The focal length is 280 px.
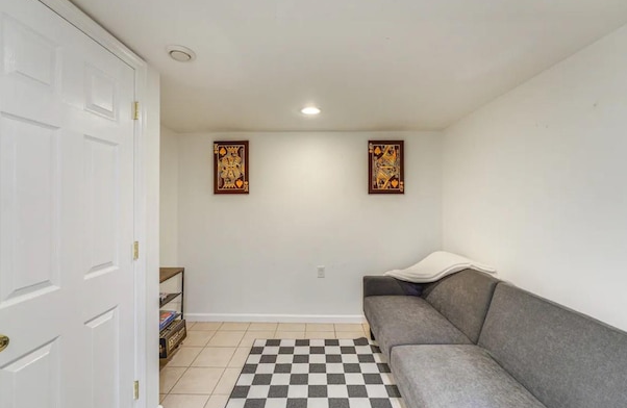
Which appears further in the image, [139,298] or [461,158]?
[461,158]

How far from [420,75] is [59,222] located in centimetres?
201

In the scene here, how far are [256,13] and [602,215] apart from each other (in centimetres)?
139

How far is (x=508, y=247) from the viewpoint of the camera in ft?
6.49

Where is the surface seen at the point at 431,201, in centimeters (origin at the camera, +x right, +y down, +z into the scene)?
(135, -3, 313)

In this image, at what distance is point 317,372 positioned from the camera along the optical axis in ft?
7.27

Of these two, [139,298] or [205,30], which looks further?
[139,298]

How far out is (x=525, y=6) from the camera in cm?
112

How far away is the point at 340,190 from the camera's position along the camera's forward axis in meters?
3.15

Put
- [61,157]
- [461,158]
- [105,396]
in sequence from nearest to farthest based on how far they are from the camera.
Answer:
1. [61,157]
2. [105,396]
3. [461,158]

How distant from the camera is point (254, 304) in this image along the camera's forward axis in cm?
319

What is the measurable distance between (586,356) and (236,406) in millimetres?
1933

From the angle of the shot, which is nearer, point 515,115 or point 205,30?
point 205,30

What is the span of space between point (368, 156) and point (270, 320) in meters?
2.18

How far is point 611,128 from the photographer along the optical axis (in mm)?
710

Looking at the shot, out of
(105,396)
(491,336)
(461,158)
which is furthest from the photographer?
(461,158)

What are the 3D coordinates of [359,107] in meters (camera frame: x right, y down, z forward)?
(0.40, -0.82, 2.34)

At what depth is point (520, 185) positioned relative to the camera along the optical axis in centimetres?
184

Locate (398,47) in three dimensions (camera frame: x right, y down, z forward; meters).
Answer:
(0.44, -0.81, 1.42)

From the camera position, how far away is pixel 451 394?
1289 millimetres

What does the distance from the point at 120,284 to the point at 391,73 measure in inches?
76.4

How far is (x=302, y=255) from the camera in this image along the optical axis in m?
3.17

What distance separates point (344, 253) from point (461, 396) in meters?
1.93
